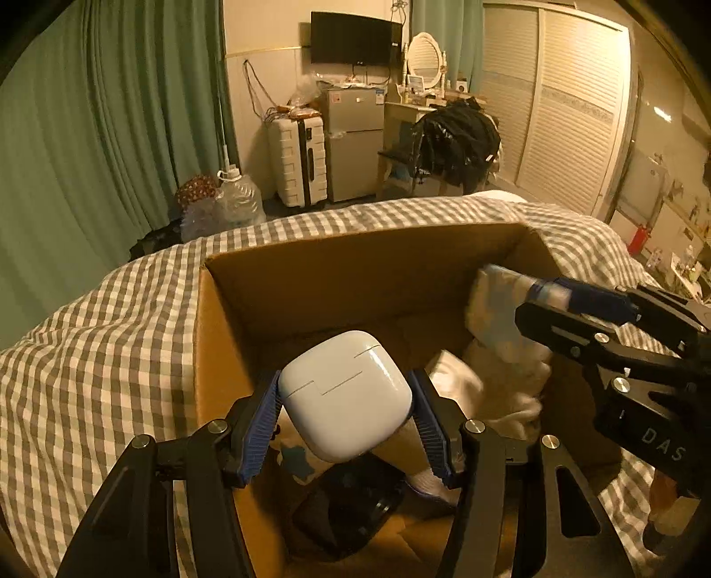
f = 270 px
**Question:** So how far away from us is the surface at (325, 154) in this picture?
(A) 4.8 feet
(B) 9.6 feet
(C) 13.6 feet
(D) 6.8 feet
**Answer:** A

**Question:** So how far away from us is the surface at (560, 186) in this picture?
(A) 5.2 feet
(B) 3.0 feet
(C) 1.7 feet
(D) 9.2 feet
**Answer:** A

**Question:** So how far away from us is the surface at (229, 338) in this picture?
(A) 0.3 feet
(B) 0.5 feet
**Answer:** B

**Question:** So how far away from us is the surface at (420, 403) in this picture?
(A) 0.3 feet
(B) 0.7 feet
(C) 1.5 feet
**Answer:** A

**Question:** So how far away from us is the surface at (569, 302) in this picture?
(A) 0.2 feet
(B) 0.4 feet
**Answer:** B

